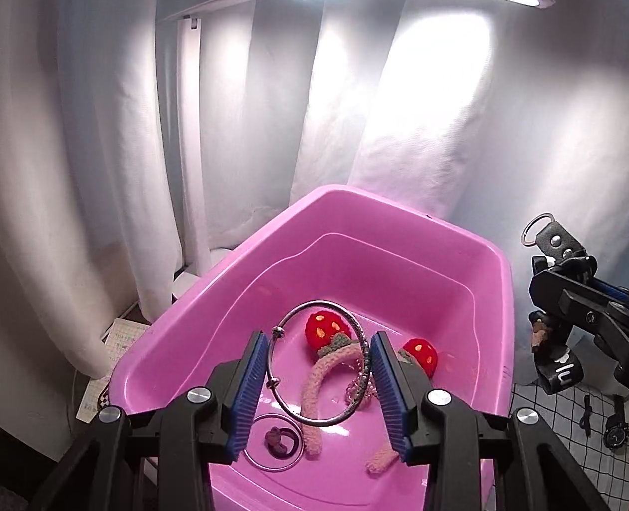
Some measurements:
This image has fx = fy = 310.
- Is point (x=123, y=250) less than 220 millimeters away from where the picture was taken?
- no
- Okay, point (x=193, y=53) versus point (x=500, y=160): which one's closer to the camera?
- point (x=193, y=53)
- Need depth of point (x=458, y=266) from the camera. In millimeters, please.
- 353 millimeters
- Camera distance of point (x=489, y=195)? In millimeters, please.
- 360 millimeters
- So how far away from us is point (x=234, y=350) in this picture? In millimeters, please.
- 297 millimeters
